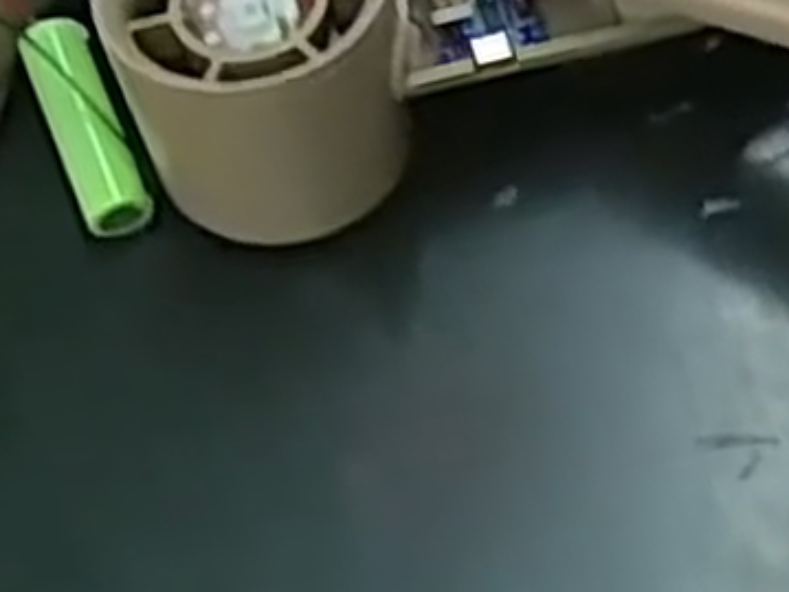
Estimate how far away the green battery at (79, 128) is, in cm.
36.2
